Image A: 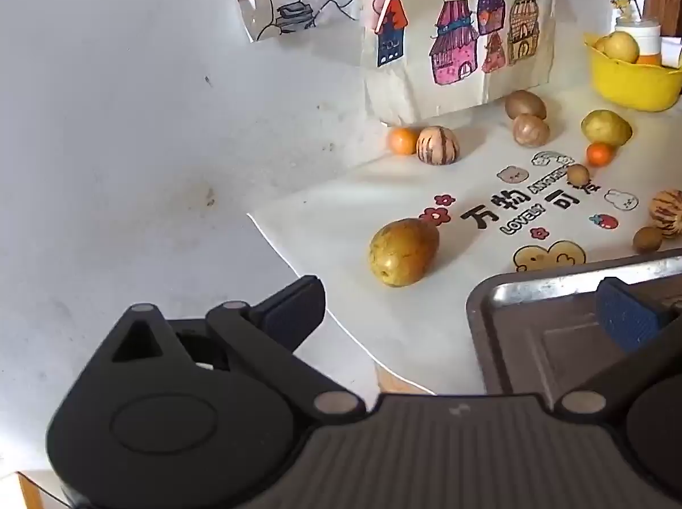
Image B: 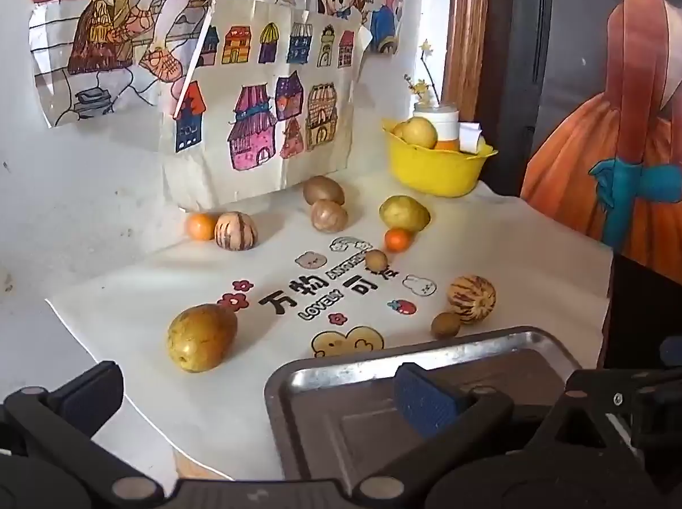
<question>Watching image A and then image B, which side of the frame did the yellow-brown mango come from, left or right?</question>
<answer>Right.</answer>
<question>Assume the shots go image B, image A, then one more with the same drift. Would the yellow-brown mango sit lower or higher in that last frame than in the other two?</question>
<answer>Higher.</answer>
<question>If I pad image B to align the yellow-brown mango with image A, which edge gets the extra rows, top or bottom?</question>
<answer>Bottom.</answer>
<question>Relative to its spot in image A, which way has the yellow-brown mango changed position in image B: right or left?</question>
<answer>Left.</answer>
